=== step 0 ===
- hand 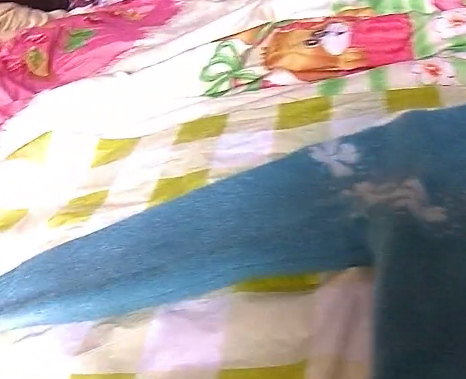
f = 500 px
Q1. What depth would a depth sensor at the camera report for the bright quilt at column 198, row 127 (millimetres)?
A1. 546 mm

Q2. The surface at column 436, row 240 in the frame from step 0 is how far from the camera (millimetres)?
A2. 287 mm

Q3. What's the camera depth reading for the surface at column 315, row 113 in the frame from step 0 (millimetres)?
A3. 496 mm

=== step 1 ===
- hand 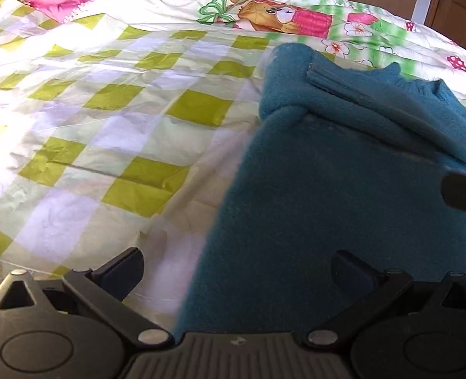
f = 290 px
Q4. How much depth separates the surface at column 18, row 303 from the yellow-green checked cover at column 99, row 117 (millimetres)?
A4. 196 mm

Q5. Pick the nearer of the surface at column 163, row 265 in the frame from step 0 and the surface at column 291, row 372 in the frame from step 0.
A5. the surface at column 291, row 372 in the frame from step 0

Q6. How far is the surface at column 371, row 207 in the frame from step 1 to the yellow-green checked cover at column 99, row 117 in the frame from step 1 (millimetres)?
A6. 265 mm

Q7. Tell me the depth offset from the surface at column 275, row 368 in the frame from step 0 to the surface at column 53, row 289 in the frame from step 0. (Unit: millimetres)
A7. 103 mm

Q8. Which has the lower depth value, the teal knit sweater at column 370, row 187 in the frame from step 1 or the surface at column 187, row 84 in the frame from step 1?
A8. the teal knit sweater at column 370, row 187 in the frame from step 1

